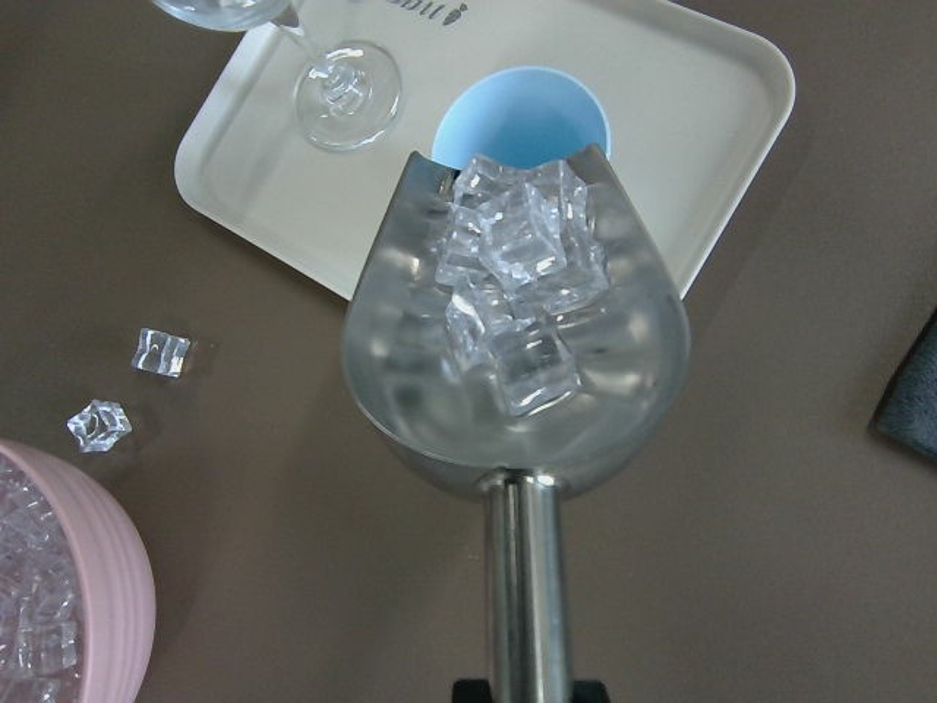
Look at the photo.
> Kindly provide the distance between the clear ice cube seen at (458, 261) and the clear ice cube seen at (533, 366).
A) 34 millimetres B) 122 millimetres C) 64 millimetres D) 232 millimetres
A) 34 millimetres
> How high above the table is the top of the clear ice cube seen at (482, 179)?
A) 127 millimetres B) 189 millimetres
B) 189 millimetres
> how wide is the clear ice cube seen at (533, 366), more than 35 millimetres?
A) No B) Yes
A) No
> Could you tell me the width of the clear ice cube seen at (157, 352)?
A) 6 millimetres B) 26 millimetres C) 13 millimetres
B) 26 millimetres
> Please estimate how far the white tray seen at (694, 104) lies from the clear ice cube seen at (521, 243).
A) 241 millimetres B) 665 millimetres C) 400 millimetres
A) 241 millimetres
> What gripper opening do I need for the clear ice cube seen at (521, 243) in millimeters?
22 millimetres
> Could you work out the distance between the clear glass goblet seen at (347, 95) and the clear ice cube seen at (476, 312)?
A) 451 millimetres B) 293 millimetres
B) 293 millimetres
